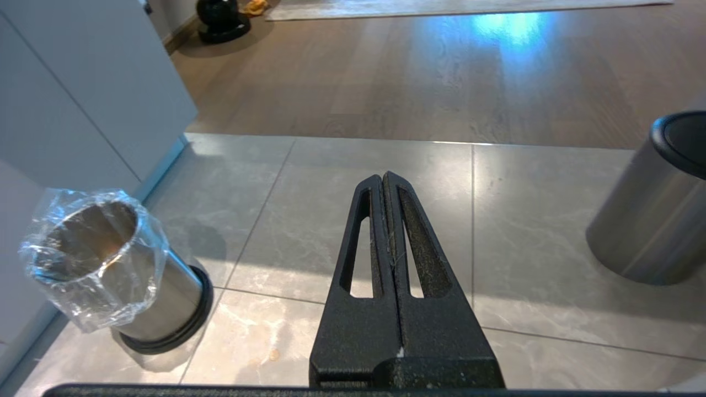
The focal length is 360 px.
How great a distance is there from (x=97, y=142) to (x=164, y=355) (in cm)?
54.5

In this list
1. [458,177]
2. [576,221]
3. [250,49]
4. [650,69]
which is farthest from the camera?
[250,49]

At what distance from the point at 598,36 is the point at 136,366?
1.944 m

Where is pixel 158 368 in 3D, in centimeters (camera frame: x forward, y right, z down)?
(76.0, -42.6, 36.2)

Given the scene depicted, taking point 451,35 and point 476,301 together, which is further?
point 451,35

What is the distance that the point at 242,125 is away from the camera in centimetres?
130.2

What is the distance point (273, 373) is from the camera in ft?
2.382

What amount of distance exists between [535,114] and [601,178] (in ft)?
1.048

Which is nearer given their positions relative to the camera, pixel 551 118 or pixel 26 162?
pixel 26 162

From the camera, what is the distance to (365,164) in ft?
3.602

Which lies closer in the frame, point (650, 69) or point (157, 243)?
point (157, 243)

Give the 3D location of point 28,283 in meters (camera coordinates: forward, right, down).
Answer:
(0.748, -0.696, 0.173)

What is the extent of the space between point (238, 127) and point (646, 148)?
1.184m

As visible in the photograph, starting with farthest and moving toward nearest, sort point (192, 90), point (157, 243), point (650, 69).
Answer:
point (192, 90), point (650, 69), point (157, 243)

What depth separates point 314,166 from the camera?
1.118 meters

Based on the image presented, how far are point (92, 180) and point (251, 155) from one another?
1.486 feet

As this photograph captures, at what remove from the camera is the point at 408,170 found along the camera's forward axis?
1034 millimetres

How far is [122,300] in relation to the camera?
610mm

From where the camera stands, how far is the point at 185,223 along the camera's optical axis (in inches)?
40.20

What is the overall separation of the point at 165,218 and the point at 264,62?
908mm

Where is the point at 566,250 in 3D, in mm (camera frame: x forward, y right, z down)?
(828, 503, 115)

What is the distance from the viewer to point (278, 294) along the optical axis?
845 mm

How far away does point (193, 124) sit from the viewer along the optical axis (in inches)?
53.11
